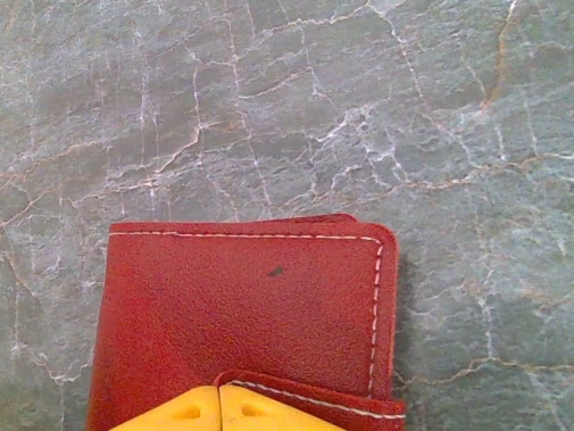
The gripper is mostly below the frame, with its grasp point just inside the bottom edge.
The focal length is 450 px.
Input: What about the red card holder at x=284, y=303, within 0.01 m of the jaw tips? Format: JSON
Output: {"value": false}
